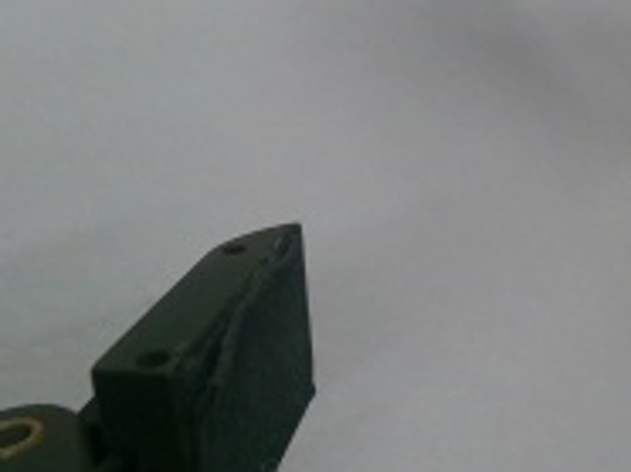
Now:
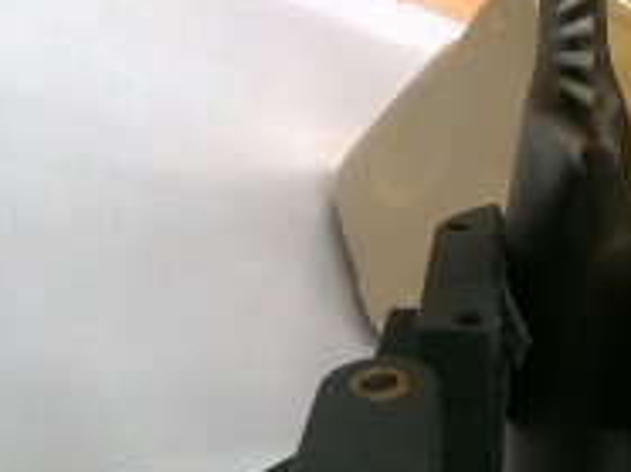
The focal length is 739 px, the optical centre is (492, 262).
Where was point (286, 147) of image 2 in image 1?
out of view
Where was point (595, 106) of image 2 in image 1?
moved
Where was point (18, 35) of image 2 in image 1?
out of view
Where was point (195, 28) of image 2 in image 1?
out of view
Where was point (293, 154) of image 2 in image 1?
out of view
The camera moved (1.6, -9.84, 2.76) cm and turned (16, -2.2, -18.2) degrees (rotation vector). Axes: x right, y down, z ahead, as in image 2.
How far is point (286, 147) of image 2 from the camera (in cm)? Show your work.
Match in image 1: out of view, so can't triangulate
Depth by eye ≈ 26.7 cm
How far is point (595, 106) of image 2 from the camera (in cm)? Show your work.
Match in image 1: it moved, so can't triangulate
Depth by eye ≈ 8.8 cm
